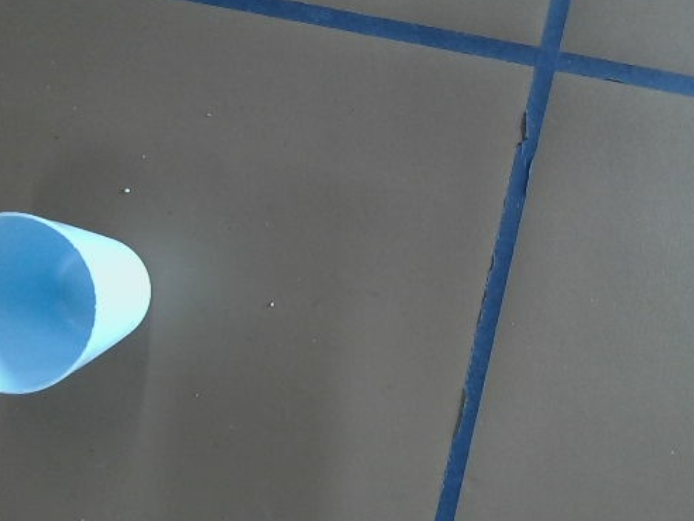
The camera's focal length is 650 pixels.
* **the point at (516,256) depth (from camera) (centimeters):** 34.3
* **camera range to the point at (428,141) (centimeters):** 34.5
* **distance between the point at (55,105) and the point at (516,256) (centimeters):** 26.3
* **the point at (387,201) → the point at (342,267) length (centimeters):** 4.3
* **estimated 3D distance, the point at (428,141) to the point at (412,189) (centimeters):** 2.6
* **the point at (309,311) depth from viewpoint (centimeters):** 35.4
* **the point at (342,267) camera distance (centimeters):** 35.1
